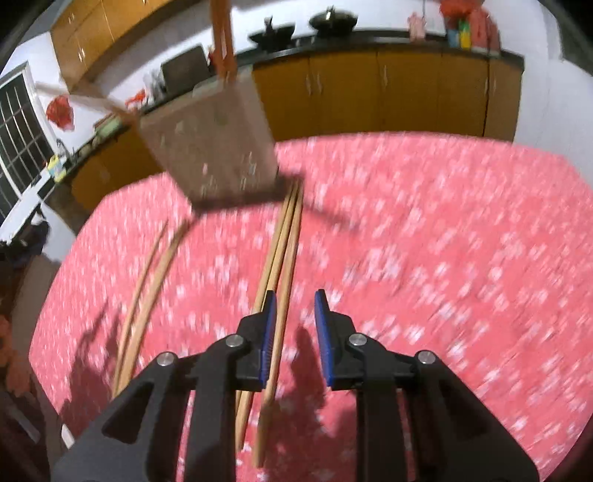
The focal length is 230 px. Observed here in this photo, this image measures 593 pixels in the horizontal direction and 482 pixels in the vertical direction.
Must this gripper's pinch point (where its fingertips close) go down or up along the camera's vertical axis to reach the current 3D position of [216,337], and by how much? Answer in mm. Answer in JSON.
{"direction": "down", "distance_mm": 42}

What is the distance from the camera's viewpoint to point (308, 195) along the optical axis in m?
0.255

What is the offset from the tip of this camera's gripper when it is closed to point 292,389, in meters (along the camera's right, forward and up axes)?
(-0.003, 0.001, -0.063)

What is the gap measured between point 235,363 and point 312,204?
196 mm

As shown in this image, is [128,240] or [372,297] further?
[128,240]

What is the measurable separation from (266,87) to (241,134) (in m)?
1.170

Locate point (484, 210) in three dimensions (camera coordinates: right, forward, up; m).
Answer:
(0.207, 0.183, 0.034)

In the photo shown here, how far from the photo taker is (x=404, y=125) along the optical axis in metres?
1.177

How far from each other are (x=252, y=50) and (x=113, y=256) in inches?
69.65

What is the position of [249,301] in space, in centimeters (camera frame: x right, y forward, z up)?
(-3.8, 18.3, -5.0)

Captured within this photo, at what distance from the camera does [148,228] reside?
298 millimetres

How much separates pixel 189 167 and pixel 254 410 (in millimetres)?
246

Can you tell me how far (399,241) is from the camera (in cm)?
18.7

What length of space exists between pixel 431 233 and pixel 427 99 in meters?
1.369

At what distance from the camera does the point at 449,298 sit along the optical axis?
0.142 m

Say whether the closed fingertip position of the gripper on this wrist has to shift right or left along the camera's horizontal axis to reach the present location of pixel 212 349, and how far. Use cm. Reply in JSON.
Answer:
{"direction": "left", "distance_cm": 3.1}

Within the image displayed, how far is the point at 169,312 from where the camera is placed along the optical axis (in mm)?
191

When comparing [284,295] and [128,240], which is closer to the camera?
[284,295]

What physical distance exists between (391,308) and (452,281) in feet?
0.190

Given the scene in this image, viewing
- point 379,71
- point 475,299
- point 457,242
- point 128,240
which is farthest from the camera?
point 379,71

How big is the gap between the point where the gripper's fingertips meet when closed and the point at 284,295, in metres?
0.049

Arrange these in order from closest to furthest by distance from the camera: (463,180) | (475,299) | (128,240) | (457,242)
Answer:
(475,299)
(457,242)
(463,180)
(128,240)

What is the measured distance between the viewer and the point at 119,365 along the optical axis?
158mm

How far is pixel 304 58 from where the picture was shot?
36.73 inches

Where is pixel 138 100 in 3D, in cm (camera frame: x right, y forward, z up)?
(-143.8, 141.1, 129.5)

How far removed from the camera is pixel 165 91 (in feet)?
4.679

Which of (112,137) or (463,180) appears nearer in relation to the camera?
(463,180)
